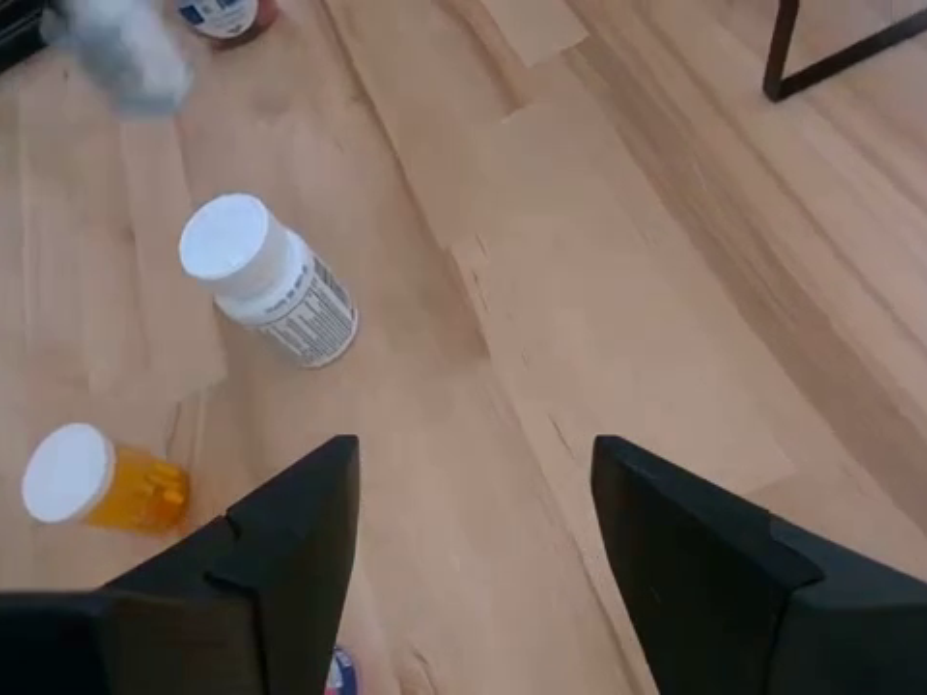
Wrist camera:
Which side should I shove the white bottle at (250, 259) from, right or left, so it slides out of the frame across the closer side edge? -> right
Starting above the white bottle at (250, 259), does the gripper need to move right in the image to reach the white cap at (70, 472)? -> no
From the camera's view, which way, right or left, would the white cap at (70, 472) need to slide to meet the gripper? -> right
